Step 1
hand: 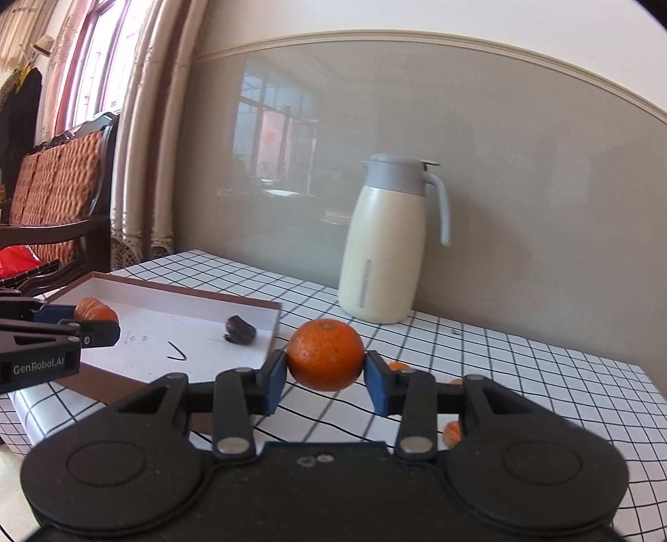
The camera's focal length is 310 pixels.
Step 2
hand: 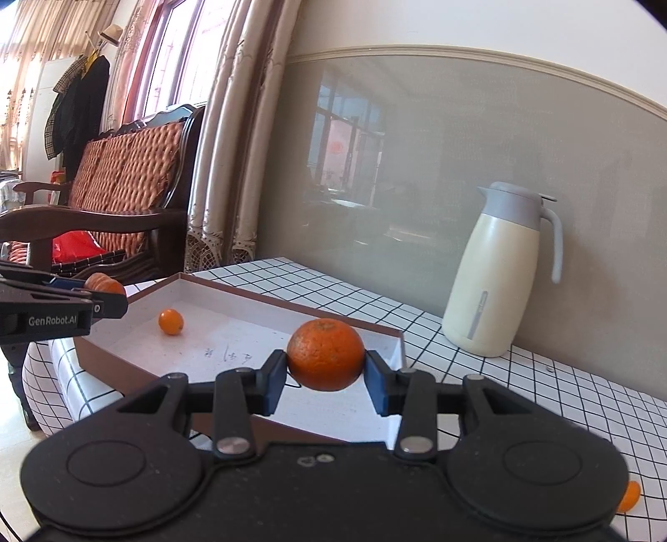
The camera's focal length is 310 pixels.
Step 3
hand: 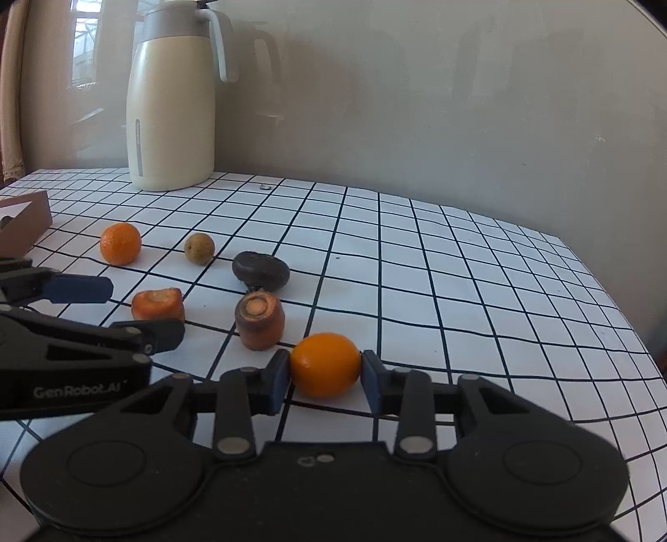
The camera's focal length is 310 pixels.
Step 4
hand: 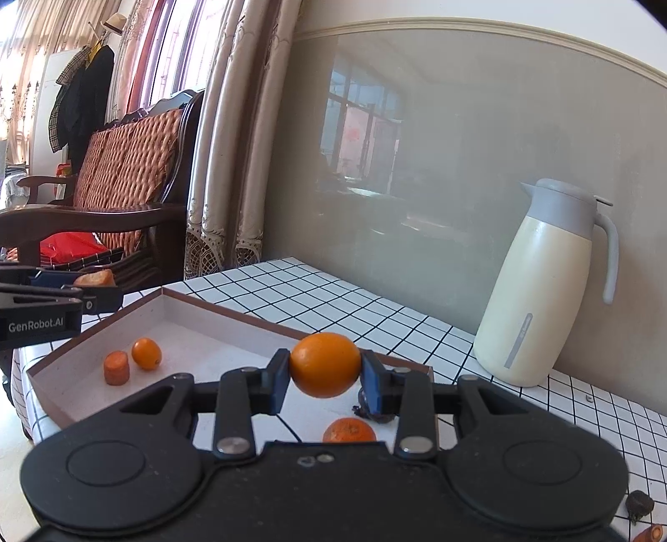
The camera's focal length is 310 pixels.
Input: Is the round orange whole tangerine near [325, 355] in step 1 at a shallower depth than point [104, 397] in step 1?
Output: yes
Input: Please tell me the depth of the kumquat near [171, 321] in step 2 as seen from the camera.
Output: Close to 347 millimetres.
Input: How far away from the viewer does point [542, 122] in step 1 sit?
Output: Close to 430 millimetres.
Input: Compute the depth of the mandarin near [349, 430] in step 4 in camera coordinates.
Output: Close to 223 millimetres.
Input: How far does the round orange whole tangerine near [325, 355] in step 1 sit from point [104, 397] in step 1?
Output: Somewhere around 256 millimetres.
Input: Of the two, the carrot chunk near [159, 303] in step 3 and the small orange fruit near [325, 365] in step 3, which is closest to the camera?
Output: Looks like the small orange fruit.
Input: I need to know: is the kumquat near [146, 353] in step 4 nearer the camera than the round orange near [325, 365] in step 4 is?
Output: no
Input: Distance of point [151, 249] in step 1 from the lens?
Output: It's about 759 millimetres away.
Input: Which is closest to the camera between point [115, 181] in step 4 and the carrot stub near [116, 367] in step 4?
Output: I'd say the carrot stub near [116, 367] in step 4.
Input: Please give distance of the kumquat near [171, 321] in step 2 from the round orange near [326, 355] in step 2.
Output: Roughly 288 millimetres.
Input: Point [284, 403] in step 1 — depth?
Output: Roughly 309 millimetres from the viewpoint.
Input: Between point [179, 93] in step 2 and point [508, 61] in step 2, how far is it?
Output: It's about 1482 millimetres.
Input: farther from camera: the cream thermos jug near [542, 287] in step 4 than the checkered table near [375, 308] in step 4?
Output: no
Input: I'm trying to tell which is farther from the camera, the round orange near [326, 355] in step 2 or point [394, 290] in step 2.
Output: Point [394, 290] in step 2, it's more distant.
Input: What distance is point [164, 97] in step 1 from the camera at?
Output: 637 millimetres, roughly.
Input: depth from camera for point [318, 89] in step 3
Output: Roughly 397 millimetres.
